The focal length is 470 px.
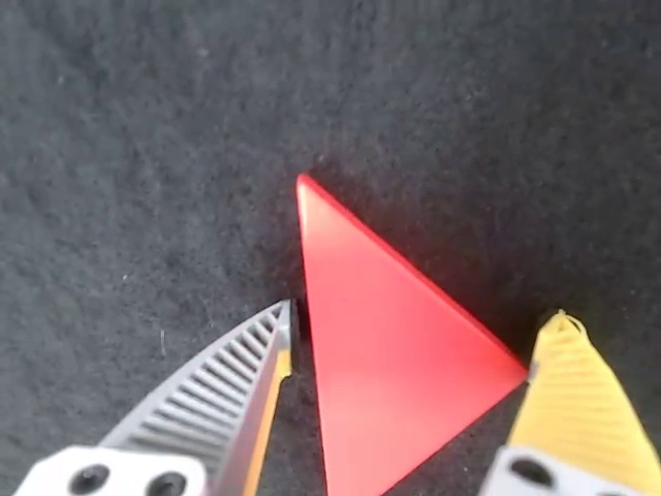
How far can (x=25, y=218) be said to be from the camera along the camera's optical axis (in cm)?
14.8

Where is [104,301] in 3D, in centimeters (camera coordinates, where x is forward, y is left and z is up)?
(15.6, 7.1, -2.0)

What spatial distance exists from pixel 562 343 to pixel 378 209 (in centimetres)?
5.8

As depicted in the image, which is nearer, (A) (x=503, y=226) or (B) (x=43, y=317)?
(A) (x=503, y=226)

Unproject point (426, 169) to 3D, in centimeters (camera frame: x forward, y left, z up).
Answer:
(13.1, -3.0, 2.0)

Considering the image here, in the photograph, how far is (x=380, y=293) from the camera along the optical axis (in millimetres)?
136

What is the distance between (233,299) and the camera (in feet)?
0.500

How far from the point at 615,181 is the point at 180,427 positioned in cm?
12.4

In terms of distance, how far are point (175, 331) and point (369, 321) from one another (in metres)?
0.067

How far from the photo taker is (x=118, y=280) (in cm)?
15.3

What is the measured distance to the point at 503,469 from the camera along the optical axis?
0.237 feet

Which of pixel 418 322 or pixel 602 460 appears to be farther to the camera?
pixel 418 322

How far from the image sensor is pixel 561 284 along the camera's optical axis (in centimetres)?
13.9

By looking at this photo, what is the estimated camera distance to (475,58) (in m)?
0.120

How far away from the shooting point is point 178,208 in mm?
142

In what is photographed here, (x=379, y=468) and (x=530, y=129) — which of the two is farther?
(x=379, y=468)
